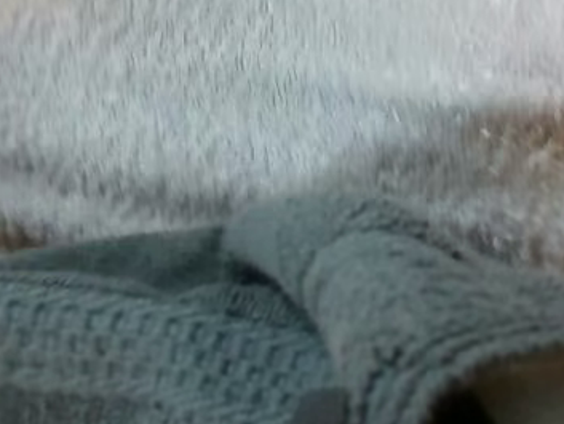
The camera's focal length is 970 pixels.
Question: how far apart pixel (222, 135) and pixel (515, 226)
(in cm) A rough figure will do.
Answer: 11

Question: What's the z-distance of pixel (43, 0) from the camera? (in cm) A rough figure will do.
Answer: 37

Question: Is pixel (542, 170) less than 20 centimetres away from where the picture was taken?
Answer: No

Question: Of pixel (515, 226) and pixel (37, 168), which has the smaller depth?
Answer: pixel (515, 226)

